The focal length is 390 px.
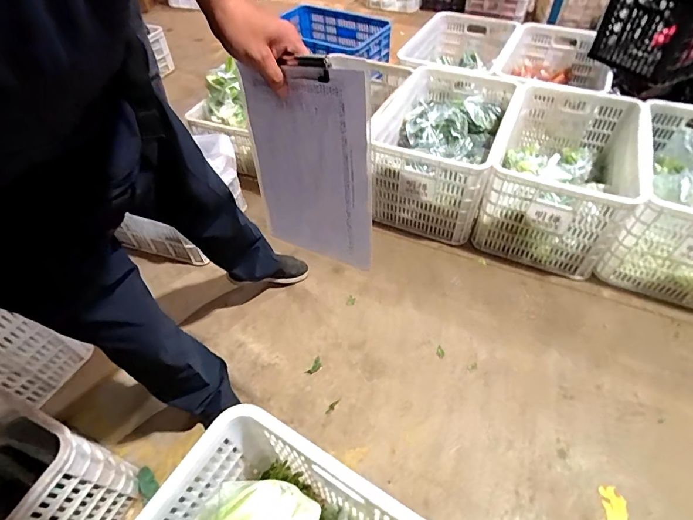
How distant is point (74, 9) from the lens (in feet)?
0.83

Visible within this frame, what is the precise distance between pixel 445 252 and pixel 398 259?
6.40 inches

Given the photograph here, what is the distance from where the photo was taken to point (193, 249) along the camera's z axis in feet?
4.23

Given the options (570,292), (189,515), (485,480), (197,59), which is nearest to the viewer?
(189,515)

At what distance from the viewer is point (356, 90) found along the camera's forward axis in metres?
0.47

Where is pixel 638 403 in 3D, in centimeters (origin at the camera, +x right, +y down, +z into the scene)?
(75.1, 36.9, 100.9)

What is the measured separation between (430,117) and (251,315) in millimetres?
944

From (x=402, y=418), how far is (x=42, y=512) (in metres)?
0.75

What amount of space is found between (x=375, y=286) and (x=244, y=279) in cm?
41.9

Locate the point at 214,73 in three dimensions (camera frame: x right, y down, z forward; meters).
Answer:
(-0.527, -0.745, 1.568)

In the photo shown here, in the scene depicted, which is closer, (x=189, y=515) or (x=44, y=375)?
(x=189, y=515)

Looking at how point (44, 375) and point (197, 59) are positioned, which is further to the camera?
point (197, 59)

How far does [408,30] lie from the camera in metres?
2.39

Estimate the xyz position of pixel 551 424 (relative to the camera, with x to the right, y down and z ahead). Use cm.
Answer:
(51.8, 41.4, 99.1)

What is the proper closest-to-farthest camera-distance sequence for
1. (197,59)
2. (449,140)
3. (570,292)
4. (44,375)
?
(44,375)
(570,292)
(449,140)
(197,59)

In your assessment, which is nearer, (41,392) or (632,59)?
(41,392)

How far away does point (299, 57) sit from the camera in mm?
495

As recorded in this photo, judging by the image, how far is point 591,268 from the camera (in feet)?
4.00

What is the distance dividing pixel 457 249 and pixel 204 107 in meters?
1.14

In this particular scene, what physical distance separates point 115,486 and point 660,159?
1.82m

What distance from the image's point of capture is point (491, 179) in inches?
45.36

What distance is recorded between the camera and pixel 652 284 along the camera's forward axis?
1.19 metres

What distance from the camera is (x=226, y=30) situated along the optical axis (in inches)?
18.11
